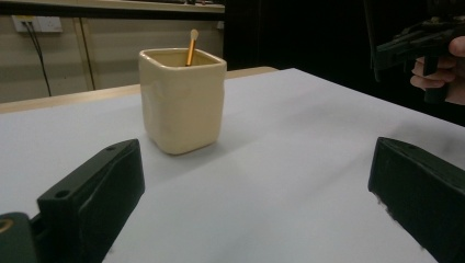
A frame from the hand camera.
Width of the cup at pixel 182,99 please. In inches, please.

3.7 inches

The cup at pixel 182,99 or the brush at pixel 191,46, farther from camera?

the brush

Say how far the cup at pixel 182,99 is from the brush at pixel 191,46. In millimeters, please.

95 millimeters

